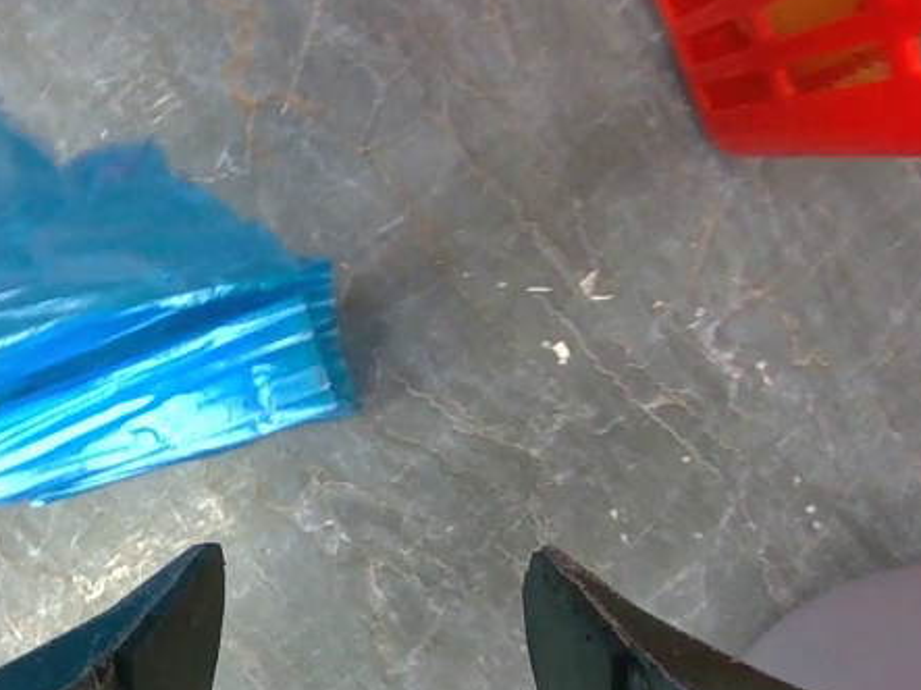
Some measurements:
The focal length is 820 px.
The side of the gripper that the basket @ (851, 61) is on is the right.
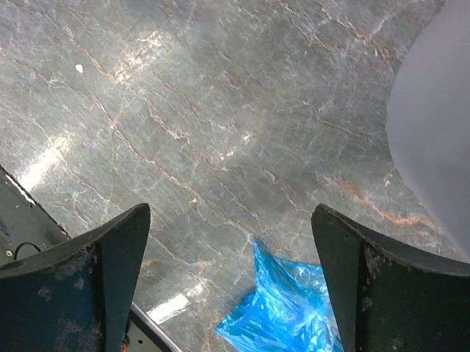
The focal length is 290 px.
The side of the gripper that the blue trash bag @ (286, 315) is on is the right.
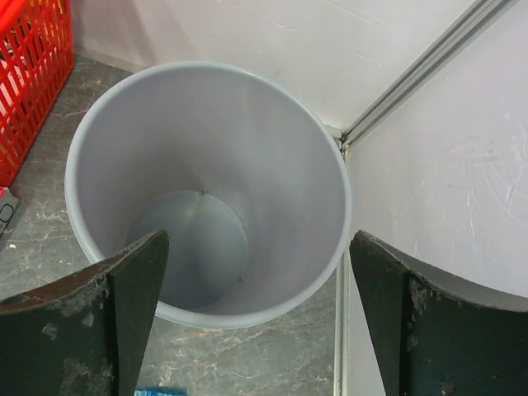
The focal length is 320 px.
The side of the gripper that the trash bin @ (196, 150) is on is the left.
